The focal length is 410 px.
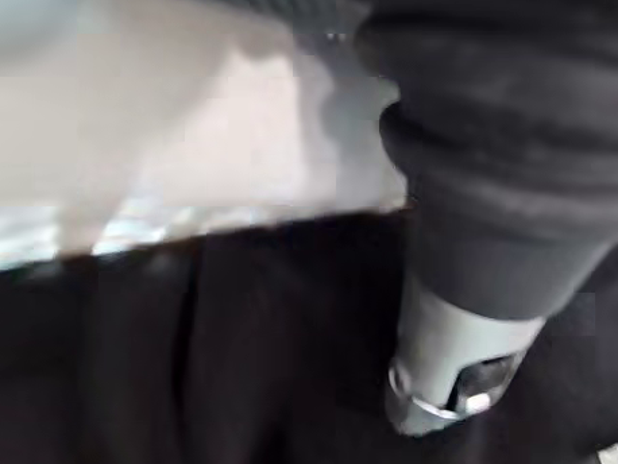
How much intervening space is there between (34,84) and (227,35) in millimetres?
49

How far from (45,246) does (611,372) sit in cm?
17.0

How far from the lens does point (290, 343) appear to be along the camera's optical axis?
0.316ft

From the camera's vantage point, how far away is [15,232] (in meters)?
0.108

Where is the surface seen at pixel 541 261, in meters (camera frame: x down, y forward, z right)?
(0.005, 0.060, 0.036)

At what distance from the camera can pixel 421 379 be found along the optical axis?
7.8cm

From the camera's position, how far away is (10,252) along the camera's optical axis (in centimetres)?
10.9

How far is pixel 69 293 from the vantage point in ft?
0.308

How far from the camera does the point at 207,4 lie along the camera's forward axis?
7.3 centimetres

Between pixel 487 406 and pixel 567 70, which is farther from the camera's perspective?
pixel 487 406

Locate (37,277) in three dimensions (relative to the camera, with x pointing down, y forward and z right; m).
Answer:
(0.010, 0.094, -0.058)

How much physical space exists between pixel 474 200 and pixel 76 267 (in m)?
0.086

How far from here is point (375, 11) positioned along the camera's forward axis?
54 millimetres

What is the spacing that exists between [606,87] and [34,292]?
10.8 centimetres

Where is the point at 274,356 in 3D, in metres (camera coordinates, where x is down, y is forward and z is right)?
(0.029, 0.096, -0.008)

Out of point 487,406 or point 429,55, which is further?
point 487,406

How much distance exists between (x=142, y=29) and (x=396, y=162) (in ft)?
0.166

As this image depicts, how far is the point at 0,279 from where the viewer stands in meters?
0.092

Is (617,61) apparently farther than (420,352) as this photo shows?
No

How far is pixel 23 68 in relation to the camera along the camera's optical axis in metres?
0.093
